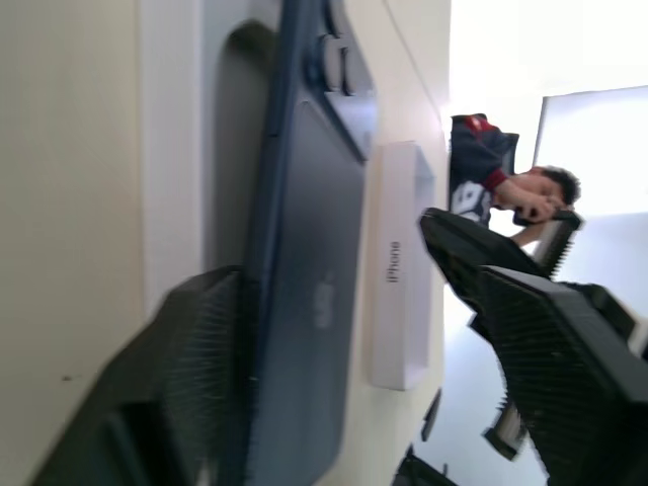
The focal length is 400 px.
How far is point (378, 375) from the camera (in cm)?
33.5
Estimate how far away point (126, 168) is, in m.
0.102
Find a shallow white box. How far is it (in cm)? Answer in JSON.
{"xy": [403, 263], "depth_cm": 33.1}
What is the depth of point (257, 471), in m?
0.096
